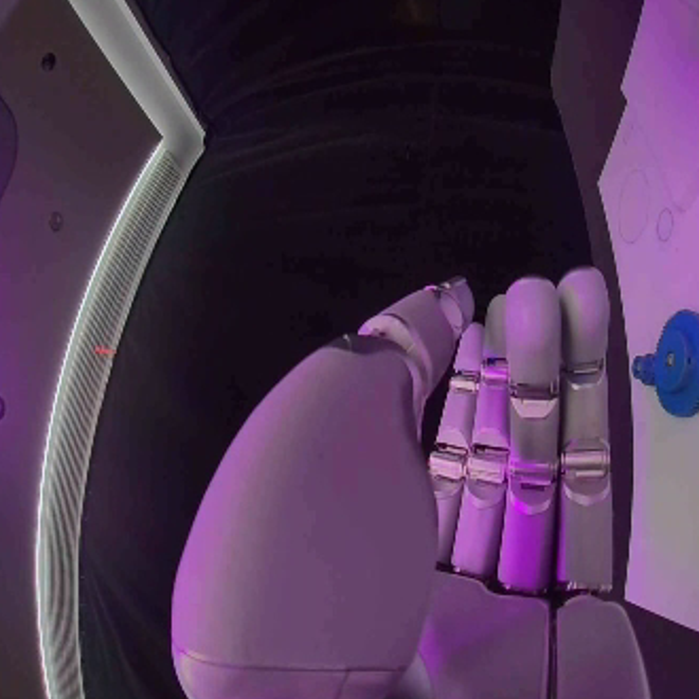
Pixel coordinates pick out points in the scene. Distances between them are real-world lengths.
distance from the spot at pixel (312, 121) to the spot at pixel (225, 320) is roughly 0.85 m
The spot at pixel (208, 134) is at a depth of 1.66 m.
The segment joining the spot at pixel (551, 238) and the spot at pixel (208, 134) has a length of 2.02 m.
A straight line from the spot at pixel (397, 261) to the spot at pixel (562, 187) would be 0.59 m long.
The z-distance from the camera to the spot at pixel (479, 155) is 0.86 m.
